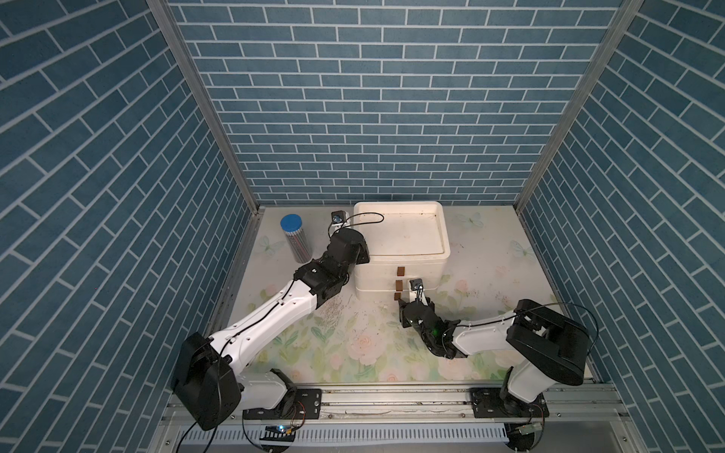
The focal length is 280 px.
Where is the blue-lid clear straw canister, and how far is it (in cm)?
(292, 223), 90.3 cm
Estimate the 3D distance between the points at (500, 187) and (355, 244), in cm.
87.6
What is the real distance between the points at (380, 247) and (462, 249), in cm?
44.6
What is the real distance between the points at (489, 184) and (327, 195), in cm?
70.5
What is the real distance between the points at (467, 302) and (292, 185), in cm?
83.7
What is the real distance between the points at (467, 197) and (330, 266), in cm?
85.9
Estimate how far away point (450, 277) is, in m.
1.015
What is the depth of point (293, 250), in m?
0.996
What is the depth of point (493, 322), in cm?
55.4
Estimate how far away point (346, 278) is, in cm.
62.1
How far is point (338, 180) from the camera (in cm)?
117.0
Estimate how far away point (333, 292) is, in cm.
57.5
